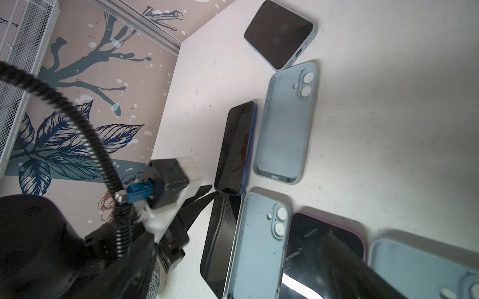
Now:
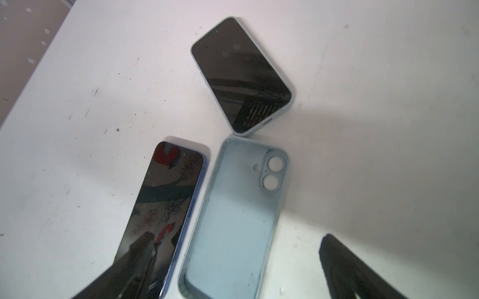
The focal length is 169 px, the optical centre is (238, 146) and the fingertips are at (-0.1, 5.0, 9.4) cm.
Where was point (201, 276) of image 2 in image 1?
[267, 164]
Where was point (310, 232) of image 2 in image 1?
[339, 110]
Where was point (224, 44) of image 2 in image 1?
[264, 19]
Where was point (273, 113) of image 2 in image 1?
[301, 44]
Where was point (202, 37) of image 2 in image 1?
[250, 24]
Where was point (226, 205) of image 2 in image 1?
[277, 118]
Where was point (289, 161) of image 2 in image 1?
[318, 71]
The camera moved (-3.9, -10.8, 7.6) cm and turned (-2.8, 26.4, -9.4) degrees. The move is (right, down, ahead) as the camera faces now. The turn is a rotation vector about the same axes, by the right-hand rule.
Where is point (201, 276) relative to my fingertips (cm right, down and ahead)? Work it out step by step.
In image 1: (267, 164)
Lens distortion: small
Corrected for the turn = (267, 164) rotated by (2.8, -26.4, 9.4) degrees = (185, 154)
Parallax in y = 154 - 276 = -122 px
Pixels from centre = 154 - 146 = 8 px
Depth = (focal length * move down - pixels from centre * move ahead) / parallax = (169 * (-10.8) - 8 * 7.6) / (-122) = (-1825.2 - 60.8) / (-122) = -1886 / (-122) = 15.5 cm
Right of the camera ≈ -3.4 cm
Down from the camera ≈ 11.2 cm
From the fingertips = (right, down, depth) - fingertips = (-3.4, 11.2, 15.5) - (-0.1, 5.0, 9.4) = (-3.3, 6.2, 6.1) cm
If I closed now, would that point be between the fingertips? no
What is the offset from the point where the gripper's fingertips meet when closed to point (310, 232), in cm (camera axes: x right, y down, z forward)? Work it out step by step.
In image 1: (339, 110)
Lens distortion: small
Corrected for the turn = (339, 110) rotated by (2.8, -26.4, 9.4) degrees = (256, 116)
Parallax in y = 116 - 232 = -116 px
Pixels from centre = 116 - 146 = -30 px
Depth = (focal length * move down - pixels from centre * move ahead) / parallax = (169 * (-10.8) - (-30) * 7.6) / (-116) = (-1825.2 - (-228)) / (-116) = -1597.2 / (-116) = 13.8 cm
Right of the camera ≈ 5.9 cm
Down from the camera ≈ 6.6 cm
From the fingertips = (right, down, depth) - fingertips = (5.9, 6.6, 13.8) - (-0.1, 5.0, 9.4) = (6.0, 1.6, 4.4) cm
If I closed now, would that point be between the fingertips? no
